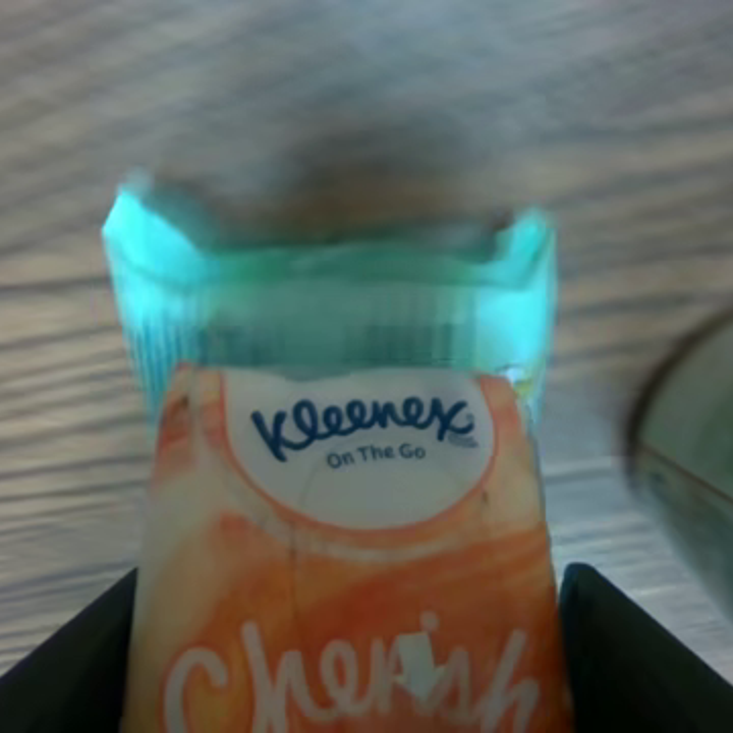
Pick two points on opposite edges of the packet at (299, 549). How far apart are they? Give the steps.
Real size ≈ 4.6 cm
Opposite edges: (143, 549), (548, 549)
Size in pixels = 548 - 143 = 405 px
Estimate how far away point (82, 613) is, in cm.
7.7
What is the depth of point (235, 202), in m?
0.13
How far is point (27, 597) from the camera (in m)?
0.16
